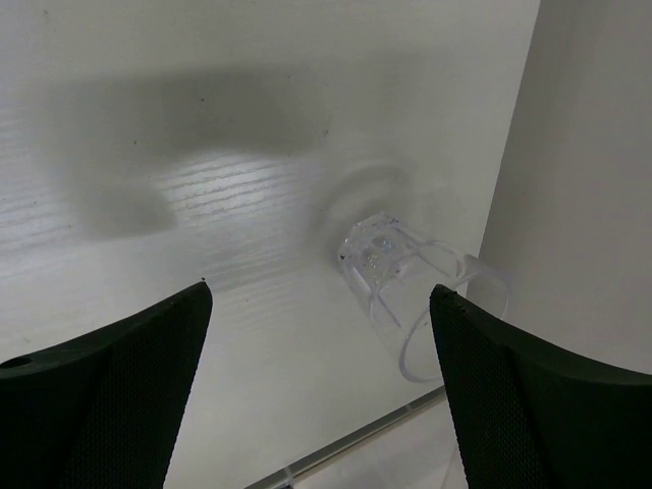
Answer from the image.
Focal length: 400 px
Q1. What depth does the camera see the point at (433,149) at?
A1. approximately 21.6 centimetres

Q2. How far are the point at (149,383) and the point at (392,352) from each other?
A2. approximately 22.6 centimetres

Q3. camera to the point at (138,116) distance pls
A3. approximately 14.0 centimetres

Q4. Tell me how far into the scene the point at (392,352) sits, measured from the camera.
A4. approximately 30.2 centimetres

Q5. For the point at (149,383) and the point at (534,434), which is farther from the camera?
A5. the point at (149,383)

